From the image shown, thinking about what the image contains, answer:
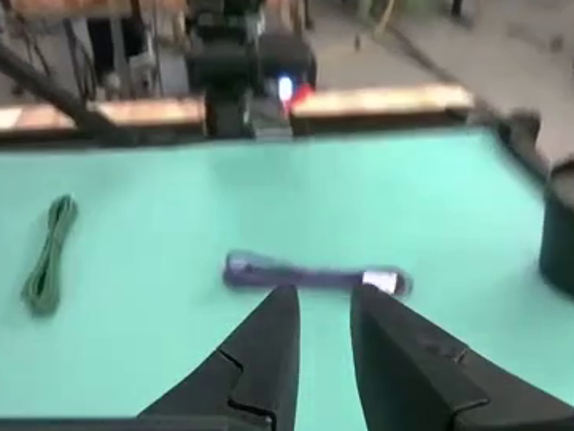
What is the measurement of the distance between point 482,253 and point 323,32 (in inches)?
159.10

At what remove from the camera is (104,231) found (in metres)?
0.514

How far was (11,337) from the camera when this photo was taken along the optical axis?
399 millimetres

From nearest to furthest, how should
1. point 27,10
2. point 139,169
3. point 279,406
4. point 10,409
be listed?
point 279,406 → point 10,409 → point 139,169 → point 27,10

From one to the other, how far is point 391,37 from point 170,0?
2930 millimetres

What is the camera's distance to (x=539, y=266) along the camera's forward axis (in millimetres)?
477

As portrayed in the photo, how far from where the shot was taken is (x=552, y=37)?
4226 mm

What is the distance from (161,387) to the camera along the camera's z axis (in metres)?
0.364

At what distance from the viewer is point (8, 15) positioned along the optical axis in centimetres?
152.4

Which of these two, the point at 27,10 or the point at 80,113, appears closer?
the point at 80,113

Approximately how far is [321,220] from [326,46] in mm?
3640

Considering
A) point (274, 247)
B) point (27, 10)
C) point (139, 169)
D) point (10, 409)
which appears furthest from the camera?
point (27, 10)

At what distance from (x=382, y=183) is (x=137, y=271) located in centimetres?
29.1

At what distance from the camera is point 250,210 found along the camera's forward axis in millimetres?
547

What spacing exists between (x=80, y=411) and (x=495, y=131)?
0.613 metres

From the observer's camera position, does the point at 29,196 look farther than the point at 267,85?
No

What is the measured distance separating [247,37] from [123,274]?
31.0 cm

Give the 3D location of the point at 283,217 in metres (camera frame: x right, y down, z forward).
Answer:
(-0.003, 0.002, 0.540)

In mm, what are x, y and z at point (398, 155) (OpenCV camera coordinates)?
(140, -75, 653)

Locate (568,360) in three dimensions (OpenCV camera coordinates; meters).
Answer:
(0.215, 0.111, 0.391)

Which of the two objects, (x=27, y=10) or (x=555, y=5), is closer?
(x=27, y=10)

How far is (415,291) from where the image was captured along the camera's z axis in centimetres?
45.0

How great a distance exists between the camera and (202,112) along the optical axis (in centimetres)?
72.6
